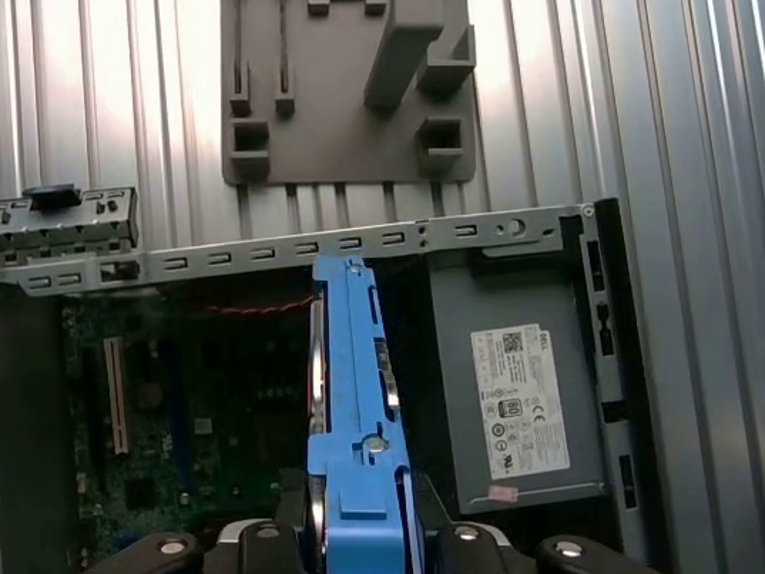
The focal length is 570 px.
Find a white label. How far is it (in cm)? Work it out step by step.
Position in the image: (522, 396)
Opposite edges: (508, 327), (531, 475)
Span in pixels = √((531 − 508)² + (475 − 327)²) = 150 px
Physical span ≈ 7.9 cm
Distance = focal length × physical span / span in pixels = 570 × 7.9 / 150 = 30.0 cm
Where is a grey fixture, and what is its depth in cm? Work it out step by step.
Position in the image: (345, 56)
Opposite edges: (221, 56), (476, 54)
Span in pixels = √((476 − 221)² + (56 − 54)²) = 255 px
Physical span ≈ 20.3 cm
Distance = focal length × physical span / span in pixels = 570 × 20.3 / 255 = 45.4 cm
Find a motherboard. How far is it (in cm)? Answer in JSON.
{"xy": [144, 426], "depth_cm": 42.7}
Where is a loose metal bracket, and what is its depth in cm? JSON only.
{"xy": [51, 228], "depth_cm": 32.1}
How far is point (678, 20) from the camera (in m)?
0.49
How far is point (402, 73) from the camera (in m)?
0.40
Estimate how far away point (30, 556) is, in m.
0.32
